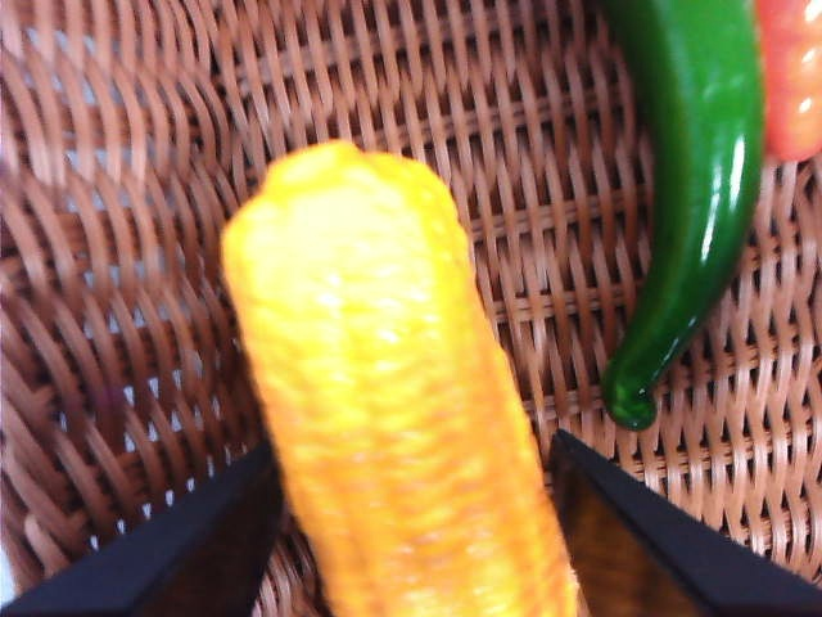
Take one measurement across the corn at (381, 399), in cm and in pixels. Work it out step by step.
True size ≈ 4.5 cm
Edge pixels: (269, 433), (508, 361)
Size in the image = √((508 − 269)² + (433 − 361)²) = 250 px
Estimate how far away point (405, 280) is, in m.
0.095
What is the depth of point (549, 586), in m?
0.104
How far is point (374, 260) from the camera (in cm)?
9.4
